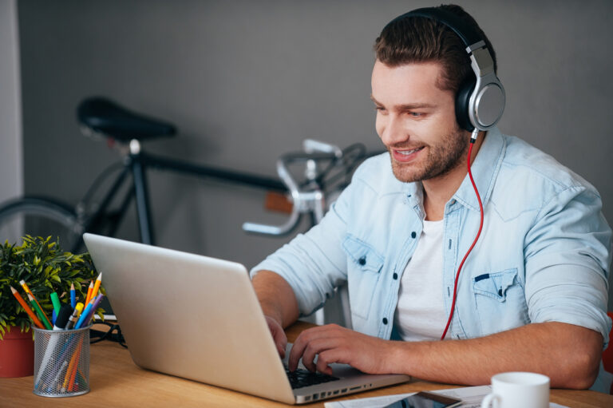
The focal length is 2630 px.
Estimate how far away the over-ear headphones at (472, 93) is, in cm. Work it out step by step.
Opposite edges: (422, 7), (494, 126)
Physical size ~ 21.8 cm
Size in pixels = sqrt((494 - 422)**2 + (126 - 7)**2) = 139 px
Distance = focal length * physical size / size in pixels = 2630 * 21.8 / 139 = 412.5 cm
